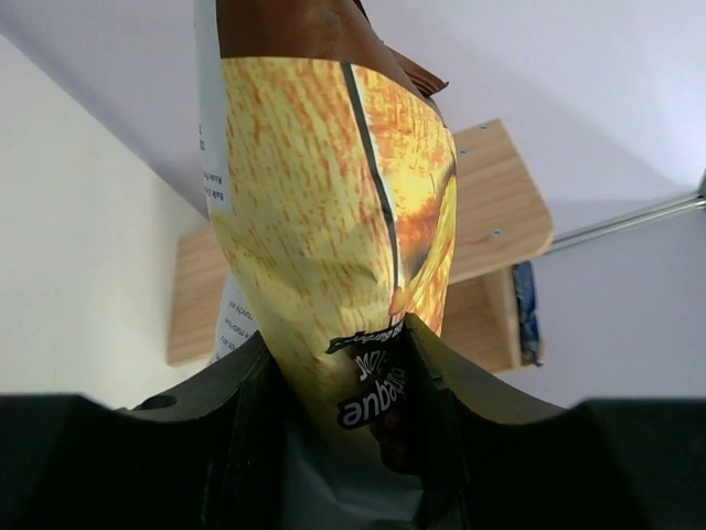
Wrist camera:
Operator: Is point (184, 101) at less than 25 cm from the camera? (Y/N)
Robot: N
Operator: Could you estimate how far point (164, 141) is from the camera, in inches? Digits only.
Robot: 23.8
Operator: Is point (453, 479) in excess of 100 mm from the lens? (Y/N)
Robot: N
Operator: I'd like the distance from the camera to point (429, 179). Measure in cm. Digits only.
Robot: 10.5
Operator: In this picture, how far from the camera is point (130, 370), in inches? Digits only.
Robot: 18.6
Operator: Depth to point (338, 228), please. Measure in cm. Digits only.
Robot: 9.1
